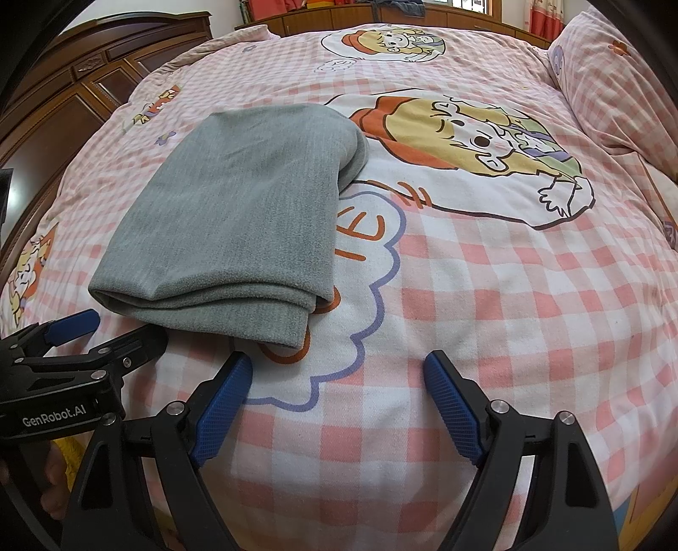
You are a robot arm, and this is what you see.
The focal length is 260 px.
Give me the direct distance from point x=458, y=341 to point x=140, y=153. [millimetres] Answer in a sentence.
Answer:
Point x=458, y=341 and point x=140, y=153 sit about 527 mm from each other.
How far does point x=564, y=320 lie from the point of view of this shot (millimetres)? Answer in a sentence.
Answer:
Along the camera's viewing axis, point x=564, y=320 is 102 mm out.
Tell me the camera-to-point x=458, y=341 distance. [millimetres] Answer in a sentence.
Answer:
The estimated depth of point x=458, y=341 from the camera is 107 mm.
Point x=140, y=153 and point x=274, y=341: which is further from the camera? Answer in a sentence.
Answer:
Checking point x=140, y=153 against point x=274, y=341, the farther from the camera turns out to be point x=140, y=153.
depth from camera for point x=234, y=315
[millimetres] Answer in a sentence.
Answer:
Point x=234, y=315 appears at a camera distance of 99 mm.
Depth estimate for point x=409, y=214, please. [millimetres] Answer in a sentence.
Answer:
The z-distance from the camera to point x=409, y=214 is 152 mm.
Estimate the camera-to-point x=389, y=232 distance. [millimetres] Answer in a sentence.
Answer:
In this image, the depth of point x=389, y=232 is roughly 144 mm.
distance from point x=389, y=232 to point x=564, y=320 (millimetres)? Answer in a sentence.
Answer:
Point x=389, y=232 and point x=564, y=320 sit about 113 mm from each other.
